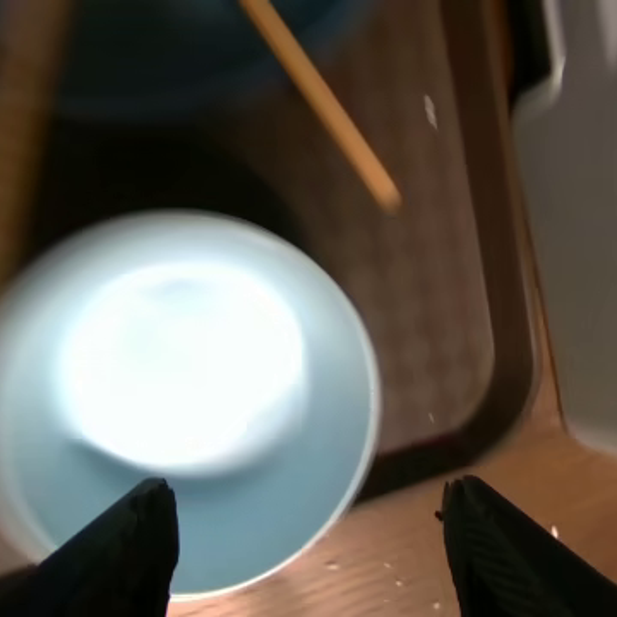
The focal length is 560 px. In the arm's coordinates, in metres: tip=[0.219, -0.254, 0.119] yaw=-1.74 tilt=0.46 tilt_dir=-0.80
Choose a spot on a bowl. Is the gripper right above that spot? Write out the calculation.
Bowl: pixel (173, 365)
Where the gripper would land: (211, 368)
Offset right in the picture ≈ -0.014 m
Offset up in the picture ≈ 0.002 m
Picture right, in the arm's axes = (cos(yaw), sin(yaw)) = (cos(-1.74), sin(-1.74)) = (-0.168, -0.986)
Picture up, in the arm's axes = (-sin(yaw), cos(yaw)) = (0.986, -0.168)
Move = offset right · picture right + offset up · picture up = -0.014 · (-0.168, -0.986) + 0.002 · (0.986, -0.168) = (0.004, 0.013) m
Target = tip + move = (0.219, -0.254) + (0.004, 0.013) = (0.223, -0.241) m
Distance to move = √(0.004² + 0.013²) = 0.014 m
Lined up (within 0.02 m)? 0.014 < 0.02, so yes
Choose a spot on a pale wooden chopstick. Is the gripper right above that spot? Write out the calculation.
Pale wooden chopstick: pixel (299, 67)
Where the gripper would land: (211, 368)
Offset right in the picture ≈ 0.018 m
Offset up in the picture ≈ 0.096 m
Picture right, in the arm's axes = (cos(yaw), sin(yaw)) = (cos(-1.74), sin(-1.74)) = (-0.168, -0.986)
Picture up, in the arm's axes = (-sin(yaw), cos(yaw)) = (0.986, -0.168)
Move = offset right · picture right + offset up · picture up = 0.018 · (-0.168, -0.986) + 0.096 · (0.986, -0.168) = (0.092, -0.034) m
Target = tip + move = (0.219, -0.254) + (0.092, -0.034) = (0.311, -0.288) m
Distance to move = √(0.092² + (-0.034)²) = 0.098 m
Lined up (within 0.02 m)? 0.098 ≥ 0.02, so no
